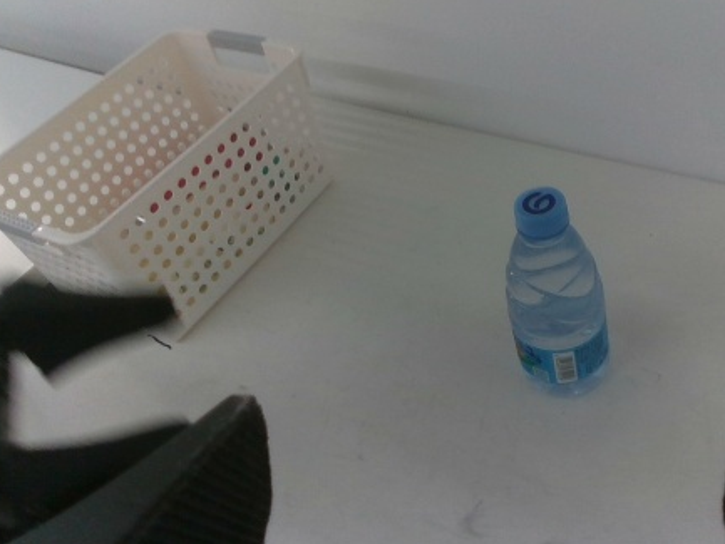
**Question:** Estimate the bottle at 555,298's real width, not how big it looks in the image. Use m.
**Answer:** 0.060 m

